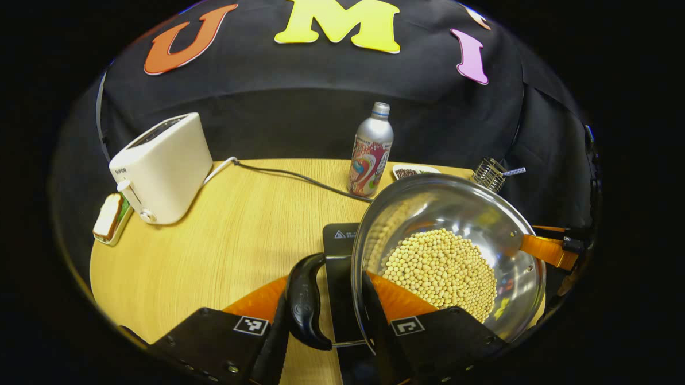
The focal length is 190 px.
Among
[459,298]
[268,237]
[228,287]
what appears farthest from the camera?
[268,237]

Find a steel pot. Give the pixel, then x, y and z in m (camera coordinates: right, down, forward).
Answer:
(486, 219), at (0.211, 0.041, 0.206)

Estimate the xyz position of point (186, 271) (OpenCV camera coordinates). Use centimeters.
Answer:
(-22.1, 12.5, 16.6)

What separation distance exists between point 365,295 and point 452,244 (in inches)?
6.63

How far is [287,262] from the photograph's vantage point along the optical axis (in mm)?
221

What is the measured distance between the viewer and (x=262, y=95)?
39.0cm

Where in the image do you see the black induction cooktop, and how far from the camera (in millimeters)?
(339, 237), 195 millimeters

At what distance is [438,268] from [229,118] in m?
0.59

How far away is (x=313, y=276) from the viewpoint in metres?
0.12

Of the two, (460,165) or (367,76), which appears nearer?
(367,76)

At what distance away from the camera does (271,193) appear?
0.32 metres

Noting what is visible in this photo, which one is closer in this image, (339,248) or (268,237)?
(339,248)

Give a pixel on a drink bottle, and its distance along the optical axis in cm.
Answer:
(371, 150), 27.1 cm

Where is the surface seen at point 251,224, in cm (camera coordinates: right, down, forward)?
(-14.4, 5.6, 26.1)

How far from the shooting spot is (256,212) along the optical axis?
0.28 metres

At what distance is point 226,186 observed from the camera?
319 mm

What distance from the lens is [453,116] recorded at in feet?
1.57

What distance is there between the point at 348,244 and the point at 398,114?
1.514 ft

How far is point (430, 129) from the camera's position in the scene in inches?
19.95

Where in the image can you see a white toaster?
(161,168)

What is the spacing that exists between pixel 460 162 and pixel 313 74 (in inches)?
23.49
